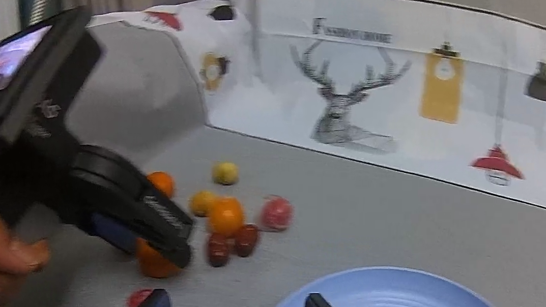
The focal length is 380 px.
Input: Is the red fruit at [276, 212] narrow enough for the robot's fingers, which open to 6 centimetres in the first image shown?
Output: yes
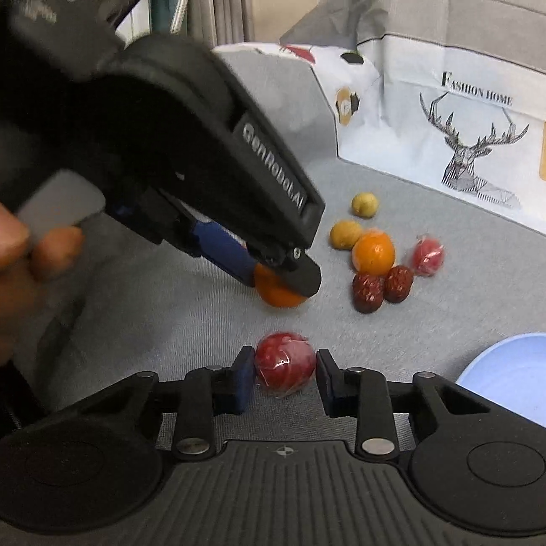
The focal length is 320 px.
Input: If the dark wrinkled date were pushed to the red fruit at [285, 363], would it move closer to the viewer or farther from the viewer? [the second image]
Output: closer
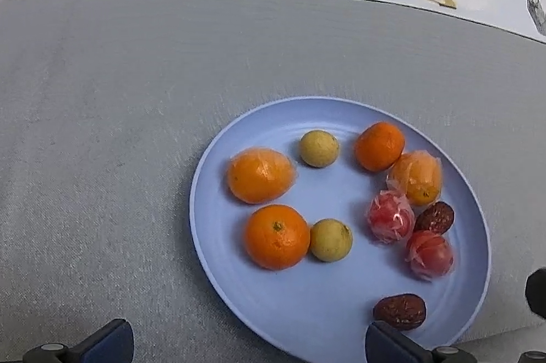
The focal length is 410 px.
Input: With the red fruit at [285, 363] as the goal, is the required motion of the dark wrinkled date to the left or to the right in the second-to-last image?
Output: left
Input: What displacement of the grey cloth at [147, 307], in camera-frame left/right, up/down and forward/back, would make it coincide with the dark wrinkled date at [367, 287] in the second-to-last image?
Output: 16.0 centimetres to the right / 1.6 centimetres up / 1.1 centimetres back
